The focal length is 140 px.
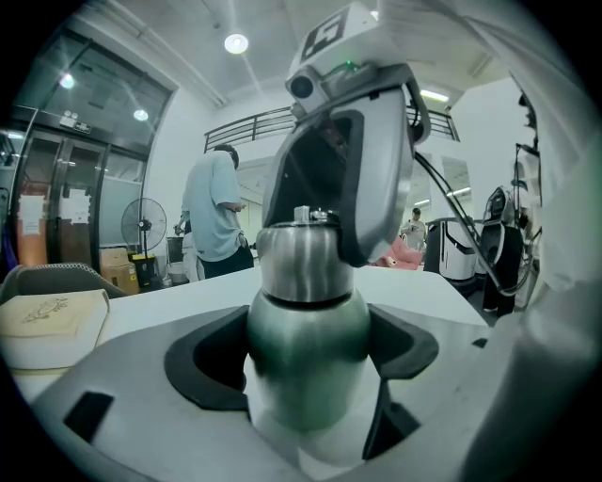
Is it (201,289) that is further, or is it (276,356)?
(201,289)

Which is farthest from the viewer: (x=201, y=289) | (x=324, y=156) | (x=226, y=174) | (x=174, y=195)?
(x=174, y=195)

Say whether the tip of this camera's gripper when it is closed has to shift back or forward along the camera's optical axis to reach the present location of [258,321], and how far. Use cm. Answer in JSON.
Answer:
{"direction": "back", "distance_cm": 4.0}

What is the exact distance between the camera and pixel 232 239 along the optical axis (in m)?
0.75

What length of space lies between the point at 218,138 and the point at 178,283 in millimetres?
3433

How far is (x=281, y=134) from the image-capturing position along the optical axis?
8.201 feet

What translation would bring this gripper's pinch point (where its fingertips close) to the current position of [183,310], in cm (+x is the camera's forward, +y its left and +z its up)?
(7.4, 21.1, -6.7)

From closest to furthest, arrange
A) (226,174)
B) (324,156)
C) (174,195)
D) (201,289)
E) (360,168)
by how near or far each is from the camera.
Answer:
(360,168), (324,156), (201,289), (226,174), (174,195)

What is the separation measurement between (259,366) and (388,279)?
378mm

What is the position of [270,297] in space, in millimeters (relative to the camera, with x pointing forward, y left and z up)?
(73, 18, -32)

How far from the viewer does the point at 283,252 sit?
0.06 metres

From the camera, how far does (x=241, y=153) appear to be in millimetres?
2632

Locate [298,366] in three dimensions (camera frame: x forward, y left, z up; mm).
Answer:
(57, 2, -64)

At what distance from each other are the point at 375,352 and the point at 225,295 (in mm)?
285

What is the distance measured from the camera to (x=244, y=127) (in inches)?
105.32

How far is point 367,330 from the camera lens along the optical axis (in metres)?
0.07

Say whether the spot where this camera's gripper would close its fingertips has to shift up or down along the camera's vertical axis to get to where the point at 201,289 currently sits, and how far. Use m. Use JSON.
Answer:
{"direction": "down", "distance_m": 0.060}

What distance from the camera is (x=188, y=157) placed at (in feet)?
8.27

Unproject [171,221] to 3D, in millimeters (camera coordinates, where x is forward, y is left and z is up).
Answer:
(2303, 2733, 371)

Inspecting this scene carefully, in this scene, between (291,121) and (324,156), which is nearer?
(324,156)

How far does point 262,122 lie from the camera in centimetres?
259.0

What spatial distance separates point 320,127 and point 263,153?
307.3 cm

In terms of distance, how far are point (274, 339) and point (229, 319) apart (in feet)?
0.09

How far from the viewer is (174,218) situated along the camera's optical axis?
2.36 meters

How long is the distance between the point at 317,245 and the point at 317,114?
3.09 inches

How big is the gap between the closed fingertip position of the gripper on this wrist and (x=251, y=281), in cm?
28.9

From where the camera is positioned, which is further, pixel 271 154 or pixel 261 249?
pixel 271 154
